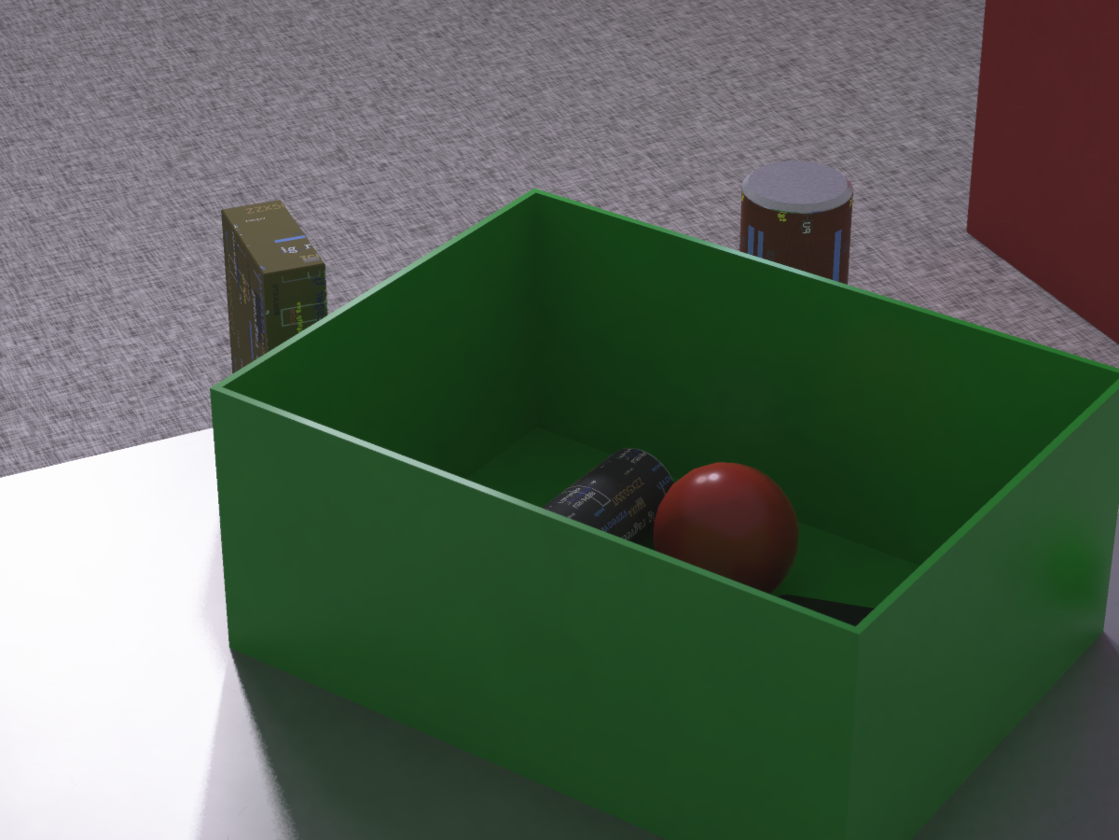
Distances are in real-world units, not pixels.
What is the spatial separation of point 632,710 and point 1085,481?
284mm

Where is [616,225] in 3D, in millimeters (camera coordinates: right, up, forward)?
(35, 117, 1662)

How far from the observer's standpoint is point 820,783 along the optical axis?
134.1cm

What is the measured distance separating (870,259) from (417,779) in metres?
2.510

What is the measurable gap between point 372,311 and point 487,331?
126 mm

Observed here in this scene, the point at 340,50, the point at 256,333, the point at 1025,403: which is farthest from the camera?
the point at 340,50

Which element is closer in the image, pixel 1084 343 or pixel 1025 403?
pixel 1025 403

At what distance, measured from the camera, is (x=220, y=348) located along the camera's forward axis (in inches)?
144.25

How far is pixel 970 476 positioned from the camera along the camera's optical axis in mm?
1586

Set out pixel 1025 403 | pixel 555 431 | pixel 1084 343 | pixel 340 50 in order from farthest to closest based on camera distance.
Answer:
pixel 340 50 > pixel 1084 343 > pixel 555 431 > pixel 1025 403

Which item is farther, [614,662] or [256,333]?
[256,333]

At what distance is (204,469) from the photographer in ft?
5.695

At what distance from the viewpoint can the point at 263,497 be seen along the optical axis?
1.495 m

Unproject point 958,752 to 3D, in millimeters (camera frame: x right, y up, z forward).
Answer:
(208, -174, 1443)

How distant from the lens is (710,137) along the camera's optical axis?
13.894 feet

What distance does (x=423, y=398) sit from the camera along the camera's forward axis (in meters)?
1.653

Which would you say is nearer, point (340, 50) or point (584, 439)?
point (584, 439)

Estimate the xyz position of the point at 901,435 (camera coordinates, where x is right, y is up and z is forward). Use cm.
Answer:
(19.8, -0.9, 160.3)

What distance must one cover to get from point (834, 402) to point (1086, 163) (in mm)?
2112

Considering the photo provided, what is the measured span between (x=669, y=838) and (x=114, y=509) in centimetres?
45.8

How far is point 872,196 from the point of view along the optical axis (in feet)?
13.315

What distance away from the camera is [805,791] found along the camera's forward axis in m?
1.349

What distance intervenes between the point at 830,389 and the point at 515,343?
215mm
